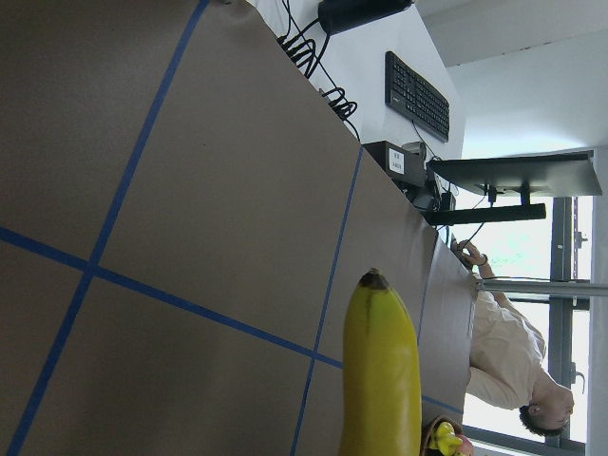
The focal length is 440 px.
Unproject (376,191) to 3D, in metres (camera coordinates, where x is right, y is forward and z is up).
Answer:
(0.146, 0.886, 0.077)

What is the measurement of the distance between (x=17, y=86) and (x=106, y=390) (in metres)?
0.291

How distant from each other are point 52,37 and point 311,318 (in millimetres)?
499

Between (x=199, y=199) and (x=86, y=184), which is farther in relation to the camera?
(x=199, y=199)

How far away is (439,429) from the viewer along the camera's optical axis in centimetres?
105.7

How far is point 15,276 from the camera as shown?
1.217ft

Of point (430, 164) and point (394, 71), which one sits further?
point (394, 71)

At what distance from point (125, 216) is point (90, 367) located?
15.0 cm

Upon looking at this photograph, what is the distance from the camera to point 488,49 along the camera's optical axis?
2.213 metres

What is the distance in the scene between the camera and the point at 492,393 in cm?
189.0

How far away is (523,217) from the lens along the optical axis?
3.731 ft

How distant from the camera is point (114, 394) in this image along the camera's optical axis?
1.436 feet

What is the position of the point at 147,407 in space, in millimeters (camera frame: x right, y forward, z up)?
(-166, 467, -188)

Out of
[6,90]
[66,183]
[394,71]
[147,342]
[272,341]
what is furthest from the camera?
[394,71]

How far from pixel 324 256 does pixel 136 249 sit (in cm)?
34.5

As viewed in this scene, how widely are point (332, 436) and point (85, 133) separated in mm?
601

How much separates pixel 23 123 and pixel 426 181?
104.9cm

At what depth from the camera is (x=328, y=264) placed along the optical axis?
744mm

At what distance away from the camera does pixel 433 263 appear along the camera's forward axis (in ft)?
3.689

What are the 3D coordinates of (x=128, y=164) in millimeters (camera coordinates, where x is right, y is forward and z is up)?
(-181, 456, 67)

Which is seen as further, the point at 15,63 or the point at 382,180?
the point at 382,180

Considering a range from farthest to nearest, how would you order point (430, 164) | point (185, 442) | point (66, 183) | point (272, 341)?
point (430, 164)
point (272, 341)
point (185, 442)
point (66, 183)

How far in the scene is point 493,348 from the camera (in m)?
1.945
